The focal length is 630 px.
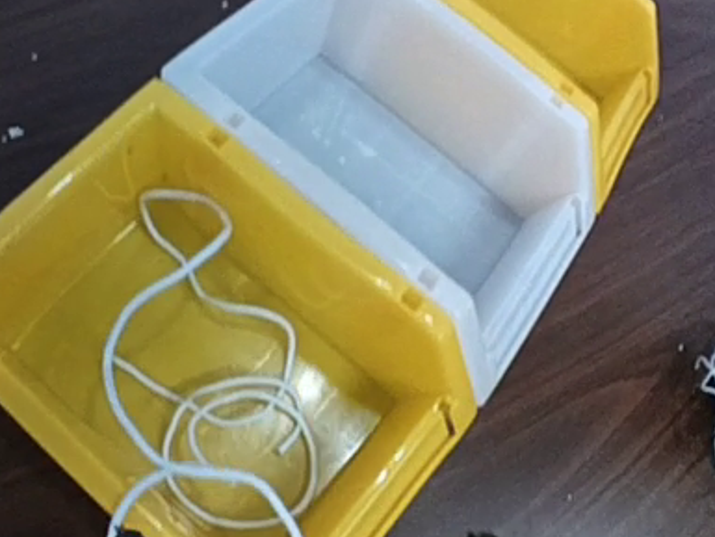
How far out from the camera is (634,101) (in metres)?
0.33

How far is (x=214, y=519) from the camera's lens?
0.783 feet

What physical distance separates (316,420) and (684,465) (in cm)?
21.2

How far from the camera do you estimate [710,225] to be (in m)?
0.38

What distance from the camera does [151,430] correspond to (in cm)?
24.5

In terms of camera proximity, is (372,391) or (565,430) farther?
(565,430)

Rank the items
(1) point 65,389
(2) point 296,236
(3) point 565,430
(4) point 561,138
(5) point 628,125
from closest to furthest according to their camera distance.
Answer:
(2) point 296,236 → (1) point 65,389 → (4) point 561,138 → (3) point 565,430 → (5) point 628,125

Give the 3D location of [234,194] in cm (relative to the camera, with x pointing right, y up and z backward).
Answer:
(-4.4, 2.7, -22.3)

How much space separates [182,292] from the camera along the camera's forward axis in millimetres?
269

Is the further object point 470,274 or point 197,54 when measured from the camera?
point 470,274

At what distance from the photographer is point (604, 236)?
1.132ft

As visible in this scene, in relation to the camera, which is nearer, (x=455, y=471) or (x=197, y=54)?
(x=197, y=54)

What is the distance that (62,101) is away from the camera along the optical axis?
28.4 centimetres

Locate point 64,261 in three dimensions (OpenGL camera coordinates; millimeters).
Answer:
(-118, 2, -233)

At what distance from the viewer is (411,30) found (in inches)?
10.87

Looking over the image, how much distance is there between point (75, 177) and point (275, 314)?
10.8 cm

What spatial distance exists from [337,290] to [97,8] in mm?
219

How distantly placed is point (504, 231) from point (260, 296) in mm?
133

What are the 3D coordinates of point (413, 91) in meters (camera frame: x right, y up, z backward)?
(0.029, 0.089, -0.307)

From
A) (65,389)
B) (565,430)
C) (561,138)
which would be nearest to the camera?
(65,389)

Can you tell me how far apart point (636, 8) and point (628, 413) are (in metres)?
0.23

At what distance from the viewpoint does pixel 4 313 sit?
0.21 m

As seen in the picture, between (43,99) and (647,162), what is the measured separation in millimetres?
362
